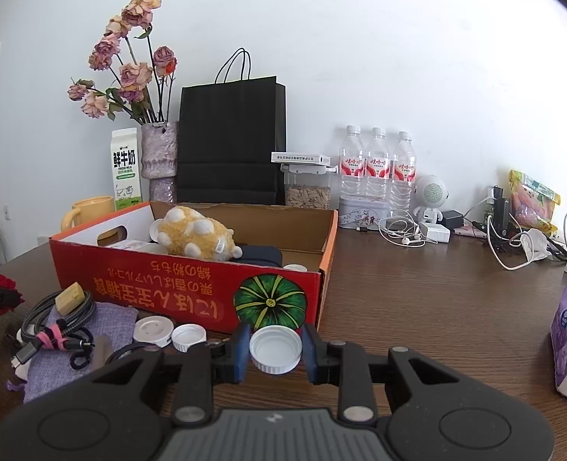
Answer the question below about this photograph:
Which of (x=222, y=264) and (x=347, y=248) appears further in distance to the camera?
(x=347, y=248)

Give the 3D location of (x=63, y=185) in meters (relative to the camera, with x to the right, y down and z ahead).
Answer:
(-0.887, -0.214, 0.905)

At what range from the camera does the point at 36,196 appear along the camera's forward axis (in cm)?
96.5

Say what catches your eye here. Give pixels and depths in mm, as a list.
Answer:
- box (182, 284): 229 mm
- white cap (275, 349): 120 mm

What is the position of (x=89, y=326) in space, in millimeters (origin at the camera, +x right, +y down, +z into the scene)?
(-173, 80, 201)

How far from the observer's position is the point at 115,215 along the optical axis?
0.391 m

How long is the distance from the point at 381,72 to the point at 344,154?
0.806 ft

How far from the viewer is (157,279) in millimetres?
233

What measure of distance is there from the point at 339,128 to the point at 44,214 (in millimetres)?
1279

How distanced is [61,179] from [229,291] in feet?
3.710

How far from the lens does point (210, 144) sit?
639mm

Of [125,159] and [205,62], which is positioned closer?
[125,159]

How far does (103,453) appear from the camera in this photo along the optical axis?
0.107 feet

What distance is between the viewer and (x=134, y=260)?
233 millimetres

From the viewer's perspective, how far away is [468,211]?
647mm

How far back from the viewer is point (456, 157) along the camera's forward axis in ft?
2.048

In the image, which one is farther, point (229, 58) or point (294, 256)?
point (229, 58)

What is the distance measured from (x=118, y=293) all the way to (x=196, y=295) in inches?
3.87
